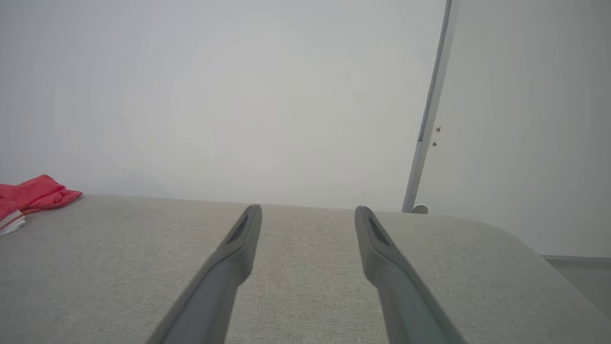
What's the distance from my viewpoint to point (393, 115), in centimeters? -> 49.1
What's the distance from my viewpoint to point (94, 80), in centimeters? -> 49.6
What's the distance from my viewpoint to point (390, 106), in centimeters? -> 48.4
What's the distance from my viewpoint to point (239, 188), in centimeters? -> 58.0
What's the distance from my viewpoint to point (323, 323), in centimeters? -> 22.8
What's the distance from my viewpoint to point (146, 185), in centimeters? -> 59.1
